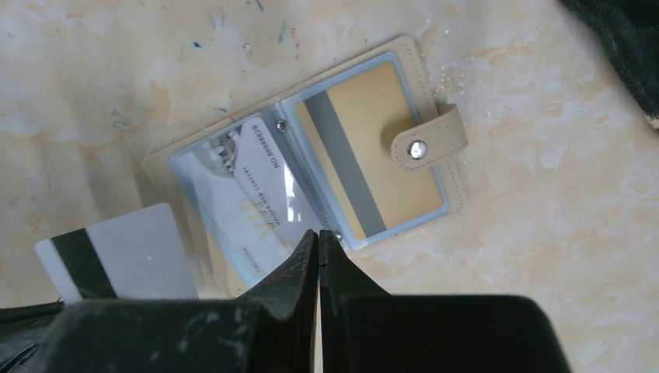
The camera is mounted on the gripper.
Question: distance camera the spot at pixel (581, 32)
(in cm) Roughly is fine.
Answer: 17 cm

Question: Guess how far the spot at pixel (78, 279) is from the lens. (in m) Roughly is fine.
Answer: 0.15 m

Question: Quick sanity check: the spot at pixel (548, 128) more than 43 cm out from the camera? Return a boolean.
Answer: False

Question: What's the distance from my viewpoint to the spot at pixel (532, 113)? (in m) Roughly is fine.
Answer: 0.18 m

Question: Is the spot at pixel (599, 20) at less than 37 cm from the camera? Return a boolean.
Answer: True

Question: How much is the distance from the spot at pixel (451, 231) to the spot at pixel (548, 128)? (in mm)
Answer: 79 mm

